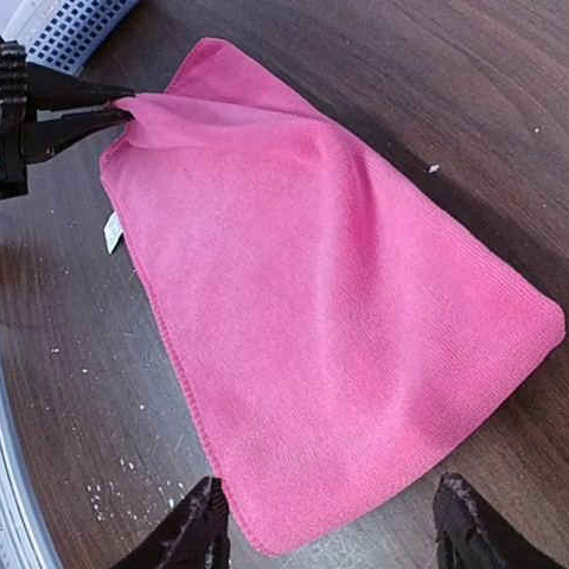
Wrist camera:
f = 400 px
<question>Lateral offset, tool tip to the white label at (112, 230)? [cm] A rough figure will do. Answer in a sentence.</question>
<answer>Relative to the jaws, the side-to-side position of the white label at (112, 230) is 16 cm to the left.</answer>
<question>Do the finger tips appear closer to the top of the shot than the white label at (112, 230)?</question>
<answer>No.</answer>
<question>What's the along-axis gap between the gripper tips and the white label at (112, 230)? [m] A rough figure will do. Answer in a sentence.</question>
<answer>Counting only the direction the gripper points, the white label at (112, 230) is ahead of the jaw tips by 0.20 m.</answer>
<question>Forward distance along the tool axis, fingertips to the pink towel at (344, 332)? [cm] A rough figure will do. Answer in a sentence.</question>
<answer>Only counting the approach direction, the pink towel at (344, 332) is forward of the fingertip plane by 8 cm.</answer>
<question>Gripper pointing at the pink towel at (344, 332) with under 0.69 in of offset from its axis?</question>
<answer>yes</answer>
